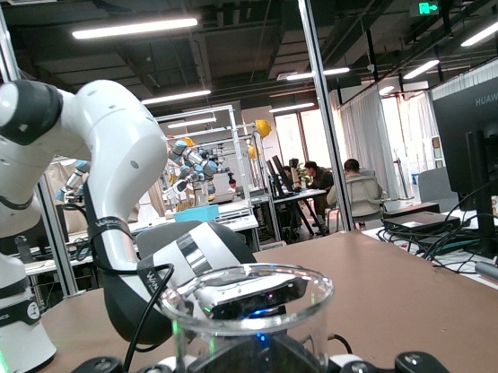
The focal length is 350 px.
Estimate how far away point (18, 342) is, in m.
0.707
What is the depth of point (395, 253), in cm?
107.9
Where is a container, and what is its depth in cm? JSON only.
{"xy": [249, 332], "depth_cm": 9.5}
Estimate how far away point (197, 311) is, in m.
0.116
